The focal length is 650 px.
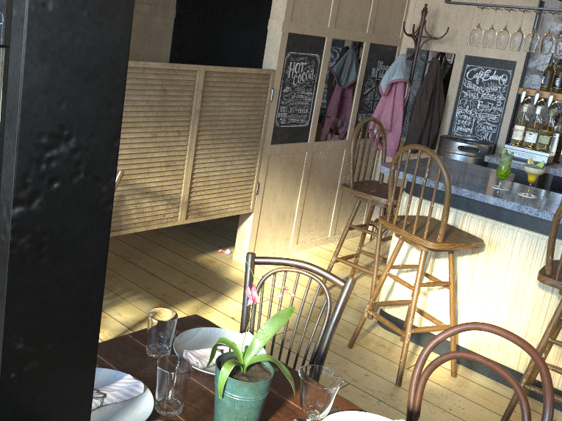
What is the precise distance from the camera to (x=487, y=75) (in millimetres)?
5110

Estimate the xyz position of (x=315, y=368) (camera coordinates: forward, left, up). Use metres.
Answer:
(1.53, -0.08, -0.36)

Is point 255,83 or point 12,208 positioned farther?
point 255,83

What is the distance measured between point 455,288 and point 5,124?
12.0 ft

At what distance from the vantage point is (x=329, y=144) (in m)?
5.07

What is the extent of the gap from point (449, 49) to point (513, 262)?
2299mm

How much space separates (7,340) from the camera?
258 millimetres

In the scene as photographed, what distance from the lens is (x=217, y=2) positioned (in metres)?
5.77

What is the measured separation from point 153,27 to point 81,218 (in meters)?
4.72

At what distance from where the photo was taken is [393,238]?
13.0 feet

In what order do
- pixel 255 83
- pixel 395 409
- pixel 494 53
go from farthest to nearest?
pixel 494 53 > pixel 255 83 > pixel 395 409

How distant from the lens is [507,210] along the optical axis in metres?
3.53

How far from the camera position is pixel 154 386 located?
1655mm

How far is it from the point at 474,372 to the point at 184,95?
2.21m

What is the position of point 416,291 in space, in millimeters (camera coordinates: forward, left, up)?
(3396, -666, -399)

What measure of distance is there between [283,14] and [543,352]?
8.04 ft

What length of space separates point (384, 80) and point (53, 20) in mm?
5088

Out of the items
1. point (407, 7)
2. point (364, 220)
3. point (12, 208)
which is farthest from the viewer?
point (364, 220)

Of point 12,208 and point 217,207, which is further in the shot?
point 217,207

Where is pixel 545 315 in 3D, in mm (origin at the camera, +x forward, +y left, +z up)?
(3472, -1287, -512)

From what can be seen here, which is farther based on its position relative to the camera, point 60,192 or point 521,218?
point 521,218

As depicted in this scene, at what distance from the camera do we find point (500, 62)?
5.04 metres

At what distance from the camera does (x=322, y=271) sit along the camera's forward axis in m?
2.17
